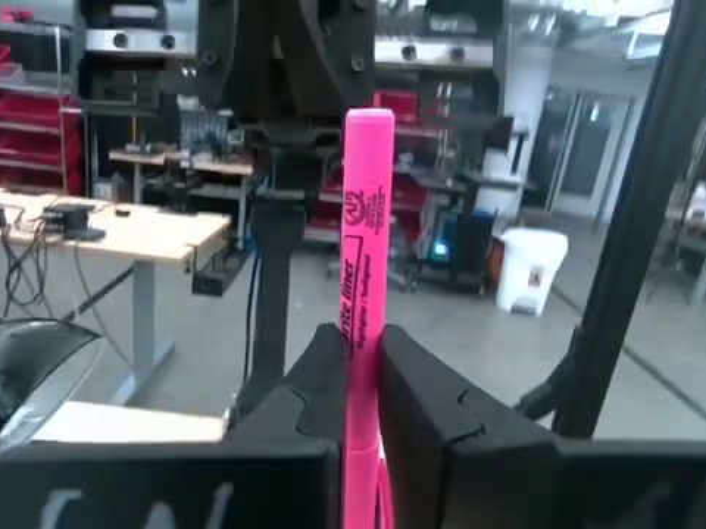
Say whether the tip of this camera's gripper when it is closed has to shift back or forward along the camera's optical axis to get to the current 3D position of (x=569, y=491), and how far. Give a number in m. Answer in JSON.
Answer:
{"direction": "back", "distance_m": 0.072}

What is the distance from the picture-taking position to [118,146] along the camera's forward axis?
4.305 m

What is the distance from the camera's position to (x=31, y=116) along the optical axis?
398.5 centimetres

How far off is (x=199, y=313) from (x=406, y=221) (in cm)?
210.5

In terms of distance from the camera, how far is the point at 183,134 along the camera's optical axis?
427.2cm

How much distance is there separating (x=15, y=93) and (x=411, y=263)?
3802mm

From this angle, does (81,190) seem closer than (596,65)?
Yes

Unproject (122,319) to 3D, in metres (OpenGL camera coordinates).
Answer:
(-1.389, -0.333, -2.773)

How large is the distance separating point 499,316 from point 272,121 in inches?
149.29

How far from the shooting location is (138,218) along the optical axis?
2120mm

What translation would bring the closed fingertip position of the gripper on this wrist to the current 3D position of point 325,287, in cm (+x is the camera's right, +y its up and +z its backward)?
(-23.1, -16.7, -379.2)

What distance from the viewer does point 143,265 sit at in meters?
2.068

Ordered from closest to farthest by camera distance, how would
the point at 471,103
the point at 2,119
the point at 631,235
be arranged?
1. the point at 471,103
2. the point at 631,235
3. the point at 2,119

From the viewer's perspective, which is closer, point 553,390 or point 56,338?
point 56,338

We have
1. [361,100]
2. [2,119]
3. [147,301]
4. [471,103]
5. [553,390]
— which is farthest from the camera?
[2,119]

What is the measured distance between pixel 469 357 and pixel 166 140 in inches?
127.97

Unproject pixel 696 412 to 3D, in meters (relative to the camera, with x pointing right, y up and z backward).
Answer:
(1.964, -0.849, -2.839)

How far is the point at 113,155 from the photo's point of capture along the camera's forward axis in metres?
4.067

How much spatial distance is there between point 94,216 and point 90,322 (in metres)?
0.930

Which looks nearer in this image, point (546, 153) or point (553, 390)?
point (553, 390)

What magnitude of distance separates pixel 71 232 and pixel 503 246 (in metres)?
3.255

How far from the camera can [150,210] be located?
7.527ft

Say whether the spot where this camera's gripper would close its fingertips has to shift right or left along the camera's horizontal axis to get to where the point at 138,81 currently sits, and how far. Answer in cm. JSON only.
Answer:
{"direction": "left", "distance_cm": 9.8}

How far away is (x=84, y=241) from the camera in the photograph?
1.702 meters

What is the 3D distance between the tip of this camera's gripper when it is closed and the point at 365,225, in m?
0.031

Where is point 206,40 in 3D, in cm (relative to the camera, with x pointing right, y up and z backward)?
(-5.8, 8.8, -18.4)

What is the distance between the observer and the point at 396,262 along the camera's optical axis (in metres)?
4.283
